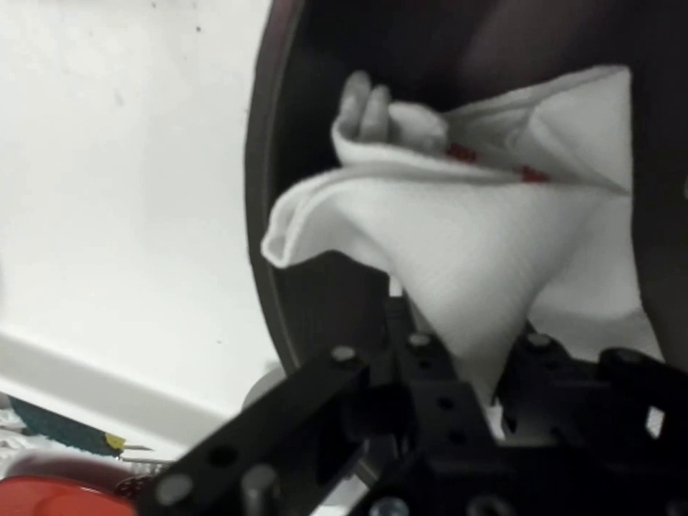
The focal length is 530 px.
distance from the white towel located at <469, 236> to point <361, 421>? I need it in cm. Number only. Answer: 5.3
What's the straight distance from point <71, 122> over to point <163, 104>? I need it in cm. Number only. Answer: 4.4
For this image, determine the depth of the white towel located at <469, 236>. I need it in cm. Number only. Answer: 13.4
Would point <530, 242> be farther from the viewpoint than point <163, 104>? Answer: no
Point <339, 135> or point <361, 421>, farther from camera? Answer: point <339, 135>
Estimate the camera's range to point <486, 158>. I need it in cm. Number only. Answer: 15.3
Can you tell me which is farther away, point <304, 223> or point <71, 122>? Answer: point <71, 122>
